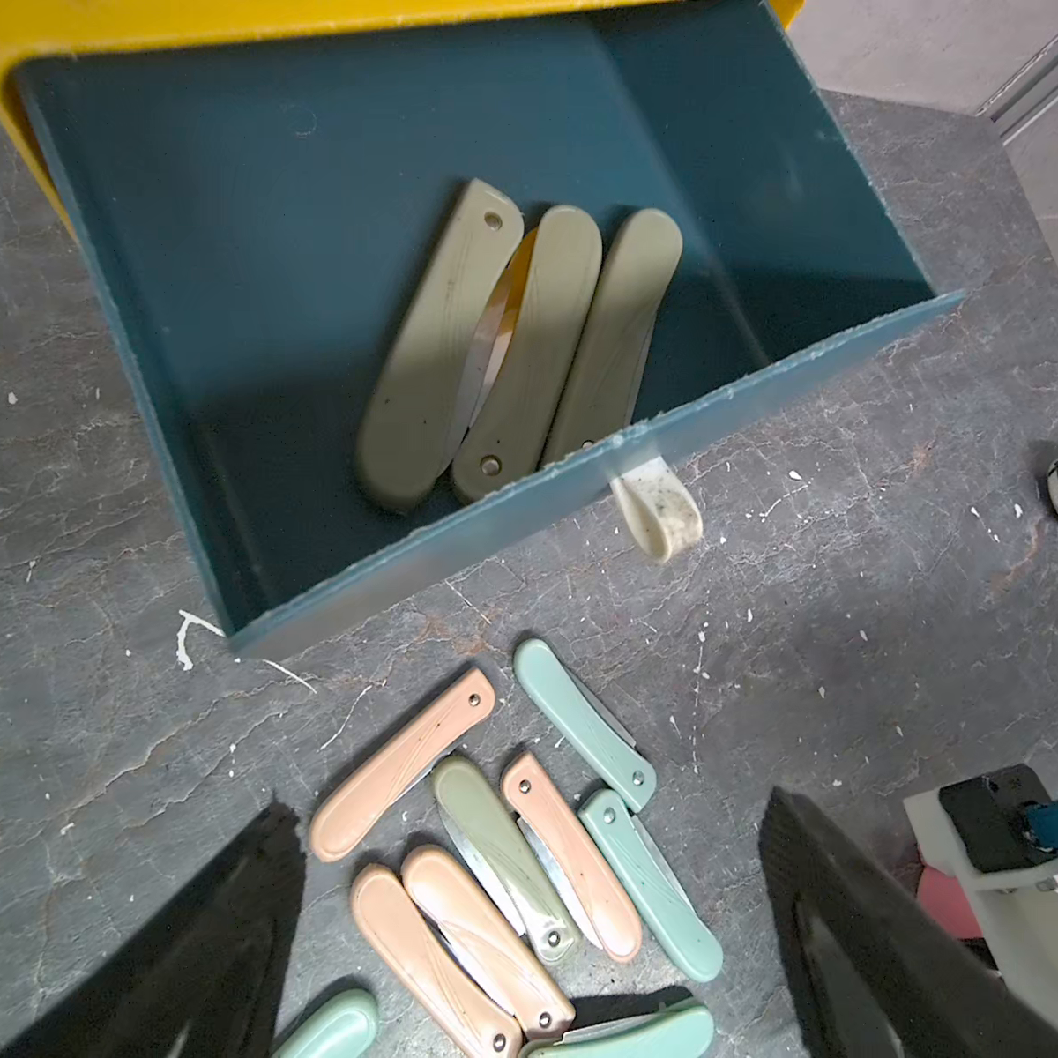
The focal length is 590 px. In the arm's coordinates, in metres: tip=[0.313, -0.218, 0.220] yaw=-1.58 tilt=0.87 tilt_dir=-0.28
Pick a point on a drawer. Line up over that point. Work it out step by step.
Drawer: pixel (259, 170)
Where the gripper would land: (407, 781)
Error right in the picture ~ -0.068 m
Error up in the picture ~ 0.153 m
Picture right, in the arm's axes = (cos(yaw), sin(yaw)) = (cos(-1.58), sin(-1.58)) = (-0.009, -1.000)
Picture up, in the arm's axes = (-sin(yaw), cos(yaw)) = (1.000, -0.009)
Move = error right * picture right + error up * picture up = -0.068 * (-0.009, -1.000) + 0.153 * (1.000, -0.009) = (0.154, 0.067) m
Target = tip + move = (0.313, -0.218) + (0.154, 0.067) = (0.467, -0.151) m
Length of the move = sqrt(0.154**2 + 0.067**2) = 0.168 m
Lined up to begin with (within 0.02 m)? 0.168 >= 0.02, so no
